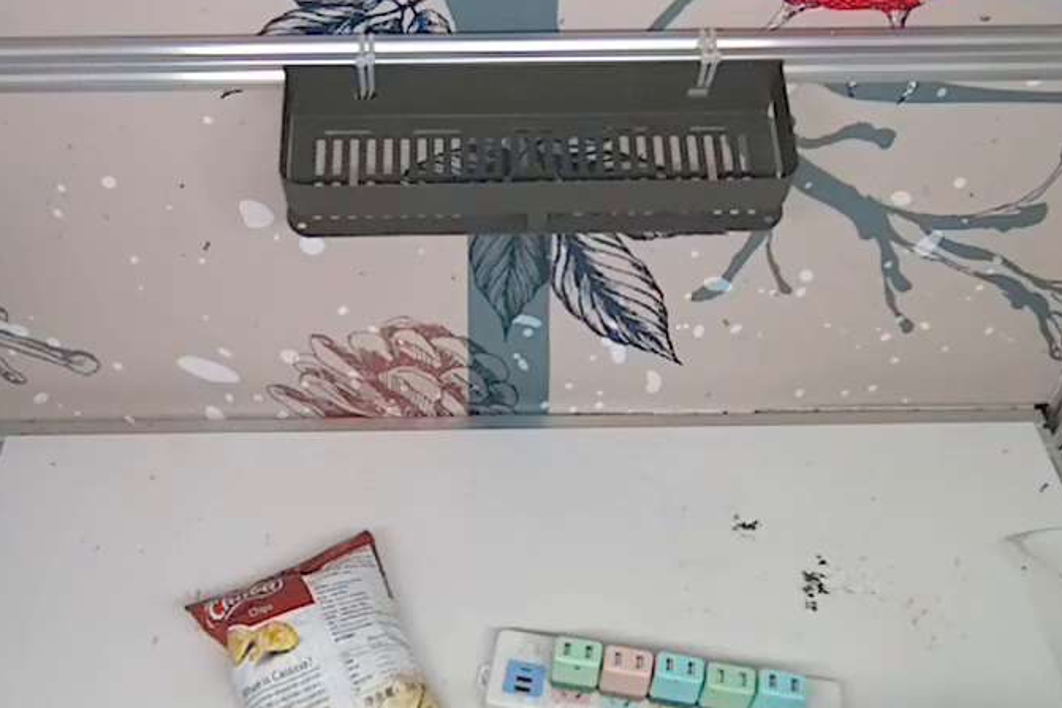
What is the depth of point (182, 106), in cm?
100.8
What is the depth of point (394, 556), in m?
1.113
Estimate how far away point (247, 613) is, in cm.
99.4
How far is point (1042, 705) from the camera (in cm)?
101.5
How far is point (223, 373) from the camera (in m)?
1.233
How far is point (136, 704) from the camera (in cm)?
102.3
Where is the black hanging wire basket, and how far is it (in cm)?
(371, 149), 95.6 cm
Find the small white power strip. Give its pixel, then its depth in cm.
(608, 521), 112.7 cm
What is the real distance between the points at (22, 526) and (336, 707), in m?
0.428
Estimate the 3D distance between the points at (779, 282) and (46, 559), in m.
0.776
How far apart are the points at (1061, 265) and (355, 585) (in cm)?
75.5
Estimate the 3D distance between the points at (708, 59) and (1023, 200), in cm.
37.2
